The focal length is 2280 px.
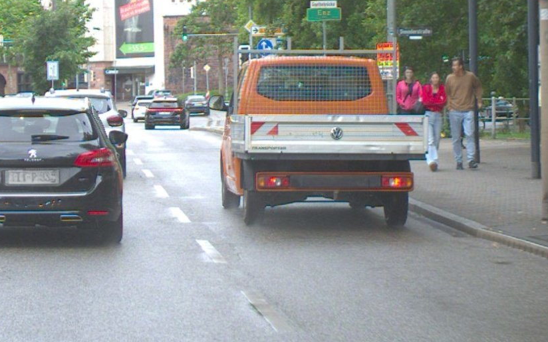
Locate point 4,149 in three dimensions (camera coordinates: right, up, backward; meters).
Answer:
(-2.52, 0.20, -21.29)

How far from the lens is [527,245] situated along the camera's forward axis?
22.8 meters

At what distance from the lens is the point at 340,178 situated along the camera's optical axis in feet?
85.0

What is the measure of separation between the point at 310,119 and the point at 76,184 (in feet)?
18.7

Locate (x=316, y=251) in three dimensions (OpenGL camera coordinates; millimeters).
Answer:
(416, -780, -22301)

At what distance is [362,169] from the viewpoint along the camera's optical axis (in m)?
26.5

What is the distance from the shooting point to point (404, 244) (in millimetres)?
23537

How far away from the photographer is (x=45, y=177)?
69.8 feet

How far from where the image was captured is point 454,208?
28389mm

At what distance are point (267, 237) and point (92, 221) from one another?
3.50 meters

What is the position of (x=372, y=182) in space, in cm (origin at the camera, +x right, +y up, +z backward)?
(104, -13, -2432)

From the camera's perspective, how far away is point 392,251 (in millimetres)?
22428

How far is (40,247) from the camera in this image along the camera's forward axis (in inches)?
892

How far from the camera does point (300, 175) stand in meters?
24.9
